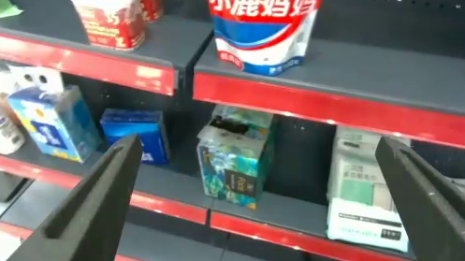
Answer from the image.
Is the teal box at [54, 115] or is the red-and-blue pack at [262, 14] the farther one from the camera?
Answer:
The teal box
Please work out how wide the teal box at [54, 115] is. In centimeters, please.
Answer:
14.5 centimeters
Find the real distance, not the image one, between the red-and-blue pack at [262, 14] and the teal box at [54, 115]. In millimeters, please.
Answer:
526 millimeters
